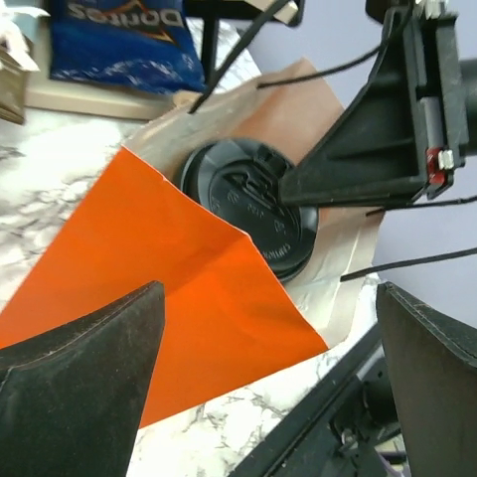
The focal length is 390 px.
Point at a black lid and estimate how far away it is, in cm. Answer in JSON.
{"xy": [230, 176], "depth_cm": 20.6}
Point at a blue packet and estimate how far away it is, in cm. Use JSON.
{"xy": [132, 44], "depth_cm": 46.2}
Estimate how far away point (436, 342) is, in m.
0.091
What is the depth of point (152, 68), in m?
0.467
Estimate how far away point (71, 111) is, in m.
0.448
